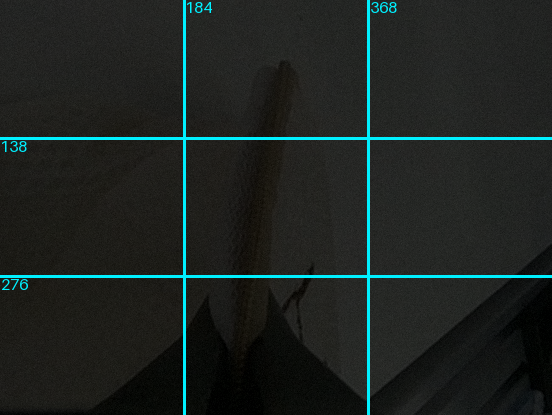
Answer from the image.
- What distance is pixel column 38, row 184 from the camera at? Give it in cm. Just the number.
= 17.9
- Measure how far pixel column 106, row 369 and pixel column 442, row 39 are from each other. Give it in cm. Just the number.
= 26.3
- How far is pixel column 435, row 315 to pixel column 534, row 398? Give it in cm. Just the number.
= 13.3
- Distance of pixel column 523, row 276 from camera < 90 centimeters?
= Yes.
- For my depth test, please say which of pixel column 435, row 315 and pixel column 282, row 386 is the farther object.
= pixel column 435, row 315
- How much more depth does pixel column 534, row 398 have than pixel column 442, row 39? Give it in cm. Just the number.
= 6.6
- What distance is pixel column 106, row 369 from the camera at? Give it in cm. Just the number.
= 18.2
